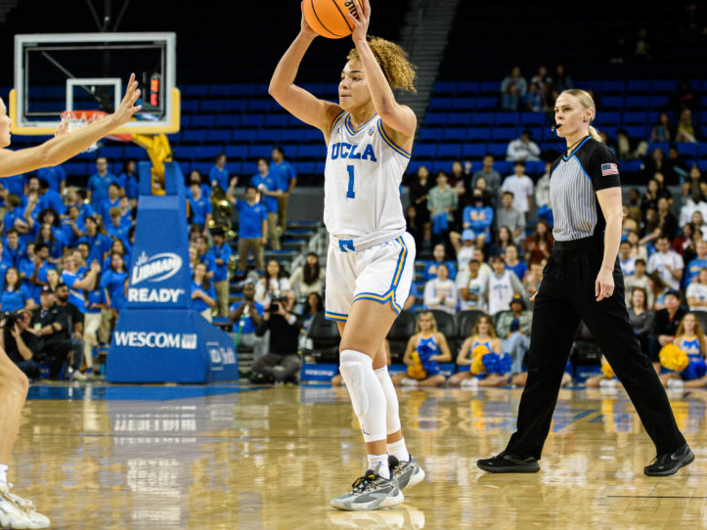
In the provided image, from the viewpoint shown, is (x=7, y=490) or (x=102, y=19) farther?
(x=102, y=19)

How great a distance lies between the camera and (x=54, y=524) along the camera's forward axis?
4534mm

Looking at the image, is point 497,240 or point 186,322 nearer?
point 186,322

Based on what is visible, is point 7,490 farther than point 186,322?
No

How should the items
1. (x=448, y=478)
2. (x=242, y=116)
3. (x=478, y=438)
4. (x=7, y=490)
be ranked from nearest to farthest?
1. (x=7, y=490)
2. (x=448, y=478)
3. (x=478, y=438)
4. (x=242, y=116)

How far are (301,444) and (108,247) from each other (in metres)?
10.4

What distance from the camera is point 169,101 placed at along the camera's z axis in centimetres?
1372

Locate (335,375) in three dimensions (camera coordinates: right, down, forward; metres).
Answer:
(-0.22, 1.40, 14.68)

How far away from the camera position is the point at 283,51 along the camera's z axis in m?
25.9

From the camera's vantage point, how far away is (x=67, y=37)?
1424cm

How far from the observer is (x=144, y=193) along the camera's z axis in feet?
47.0

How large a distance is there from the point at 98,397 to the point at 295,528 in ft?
24.6

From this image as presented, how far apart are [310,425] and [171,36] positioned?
7153mm

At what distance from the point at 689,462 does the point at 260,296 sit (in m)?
10.9

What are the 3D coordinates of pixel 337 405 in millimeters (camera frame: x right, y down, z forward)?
(-147, 1307, 10829)

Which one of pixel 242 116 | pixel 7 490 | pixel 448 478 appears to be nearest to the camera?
pixel 7 490

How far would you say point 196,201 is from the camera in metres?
17.9

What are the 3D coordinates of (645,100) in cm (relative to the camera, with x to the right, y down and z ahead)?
(568, -320, 2265)

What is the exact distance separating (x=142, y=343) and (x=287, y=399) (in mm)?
2911

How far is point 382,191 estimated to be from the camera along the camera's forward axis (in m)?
5.34

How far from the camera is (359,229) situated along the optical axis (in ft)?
17.6

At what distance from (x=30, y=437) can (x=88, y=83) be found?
25.5 feet

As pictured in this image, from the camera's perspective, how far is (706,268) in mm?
14888
